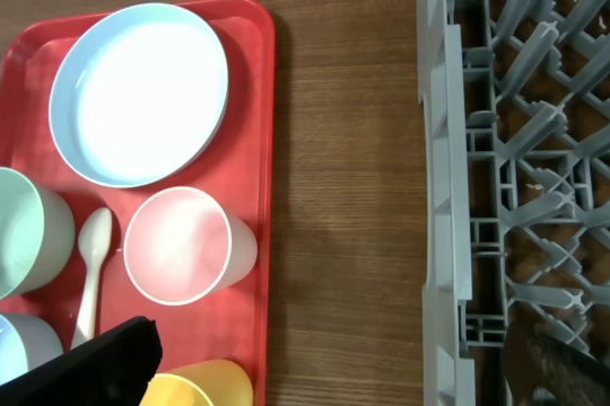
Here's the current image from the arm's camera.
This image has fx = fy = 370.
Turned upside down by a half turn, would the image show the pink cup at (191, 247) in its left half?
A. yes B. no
B
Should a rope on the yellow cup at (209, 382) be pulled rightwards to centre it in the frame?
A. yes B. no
A
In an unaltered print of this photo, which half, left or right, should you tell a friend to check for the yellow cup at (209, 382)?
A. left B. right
A
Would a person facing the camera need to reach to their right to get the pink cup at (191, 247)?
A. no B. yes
B
